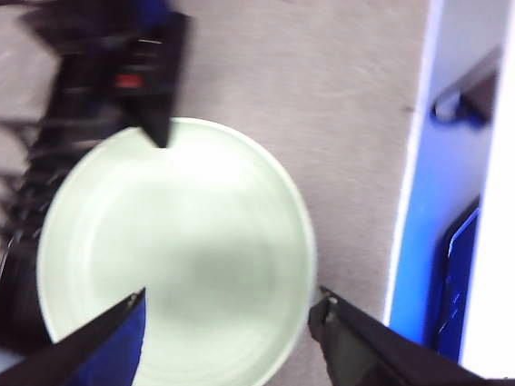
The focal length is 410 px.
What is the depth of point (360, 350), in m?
0.10
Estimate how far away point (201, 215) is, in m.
0.30
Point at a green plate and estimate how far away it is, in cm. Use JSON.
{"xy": [180, 273], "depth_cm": 30.4}
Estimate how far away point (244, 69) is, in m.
0.39
